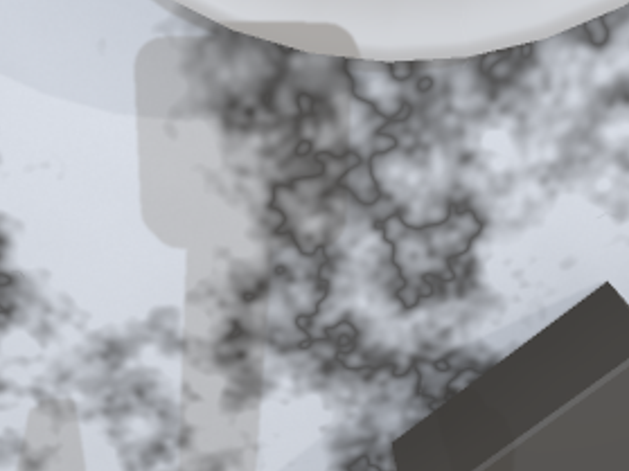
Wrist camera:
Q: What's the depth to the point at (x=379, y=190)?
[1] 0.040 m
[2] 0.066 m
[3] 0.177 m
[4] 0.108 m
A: 3
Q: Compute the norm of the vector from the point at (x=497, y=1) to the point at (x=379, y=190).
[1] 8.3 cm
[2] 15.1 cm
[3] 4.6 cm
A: 3
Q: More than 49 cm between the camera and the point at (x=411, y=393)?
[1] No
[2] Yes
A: 1
